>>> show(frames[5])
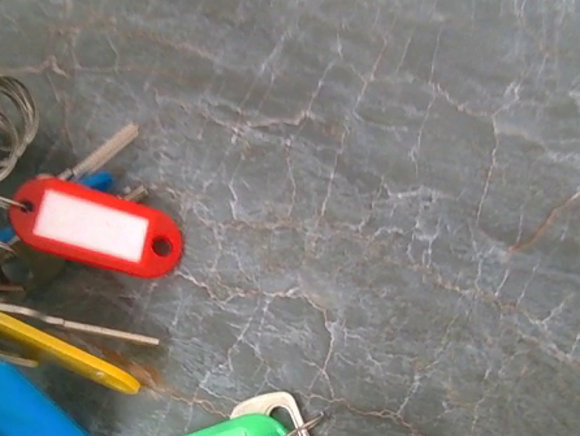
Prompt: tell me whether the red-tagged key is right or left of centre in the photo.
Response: left

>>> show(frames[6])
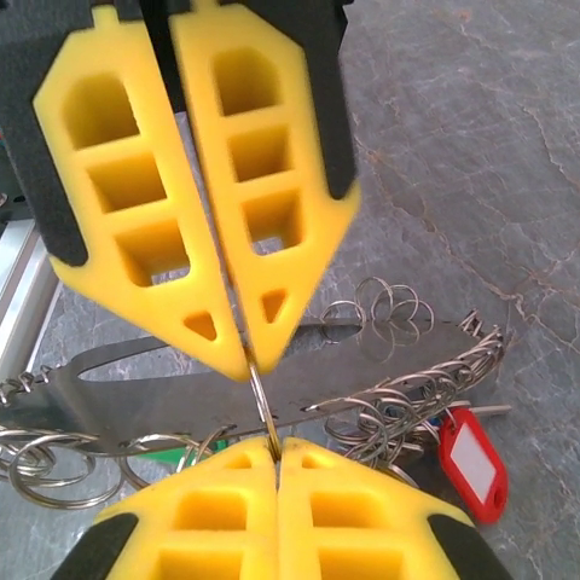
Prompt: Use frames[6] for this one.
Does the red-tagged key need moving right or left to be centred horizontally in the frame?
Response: left

